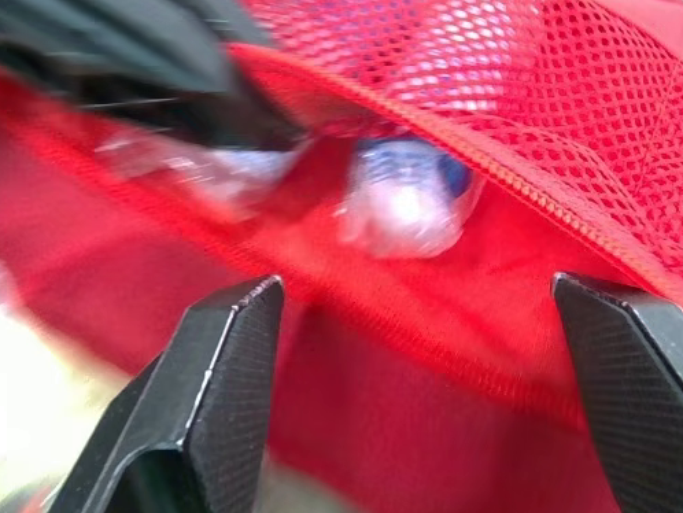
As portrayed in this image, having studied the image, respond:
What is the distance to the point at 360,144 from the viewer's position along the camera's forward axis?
0.120m

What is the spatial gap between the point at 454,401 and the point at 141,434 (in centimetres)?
6.6

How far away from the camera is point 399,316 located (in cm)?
11.5

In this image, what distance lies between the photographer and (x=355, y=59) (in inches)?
5.05

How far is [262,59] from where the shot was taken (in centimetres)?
9.8

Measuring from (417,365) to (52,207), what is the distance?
0.296ft

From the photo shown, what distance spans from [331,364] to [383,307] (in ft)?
0.054

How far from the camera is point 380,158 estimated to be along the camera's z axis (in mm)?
114

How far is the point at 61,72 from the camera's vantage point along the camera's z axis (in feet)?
0.332

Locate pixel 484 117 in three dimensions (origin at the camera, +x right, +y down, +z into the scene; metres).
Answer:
(0.033, -0.032, 0.123)

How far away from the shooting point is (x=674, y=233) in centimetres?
12.0

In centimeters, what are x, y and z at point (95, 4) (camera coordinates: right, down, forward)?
(-4.2, -4.3, 9.3)

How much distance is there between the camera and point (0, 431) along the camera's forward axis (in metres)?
0.103

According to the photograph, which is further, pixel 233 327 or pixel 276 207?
pixel 276 207

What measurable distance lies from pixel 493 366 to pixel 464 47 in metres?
0.077

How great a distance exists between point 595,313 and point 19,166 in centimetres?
12.9

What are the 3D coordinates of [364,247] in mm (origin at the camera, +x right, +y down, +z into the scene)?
(5, -2, 119)

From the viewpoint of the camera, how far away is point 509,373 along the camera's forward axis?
0.354 ft

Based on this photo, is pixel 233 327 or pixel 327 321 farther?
pixel 327 321
